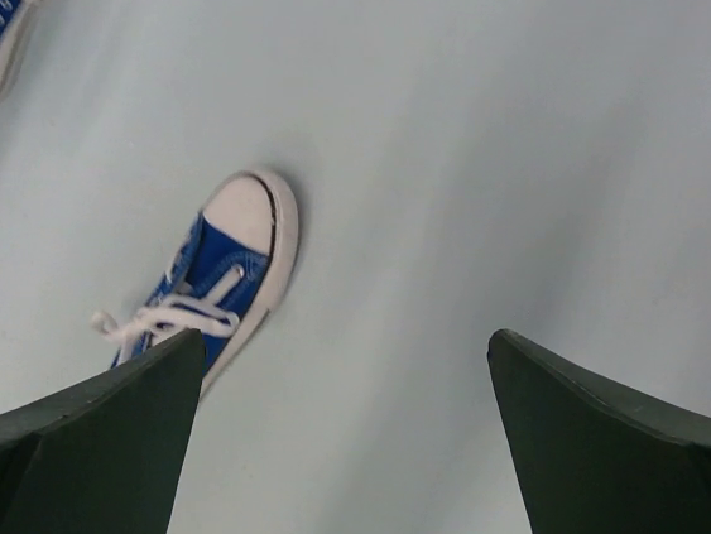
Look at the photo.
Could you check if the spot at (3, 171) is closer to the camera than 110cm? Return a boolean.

true

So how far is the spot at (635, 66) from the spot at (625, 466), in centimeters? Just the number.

32.5

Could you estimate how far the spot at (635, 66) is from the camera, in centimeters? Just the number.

32.2

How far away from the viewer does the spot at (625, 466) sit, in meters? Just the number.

0.077

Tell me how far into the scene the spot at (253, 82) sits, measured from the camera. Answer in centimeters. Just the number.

42.6

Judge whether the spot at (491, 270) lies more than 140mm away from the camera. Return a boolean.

true

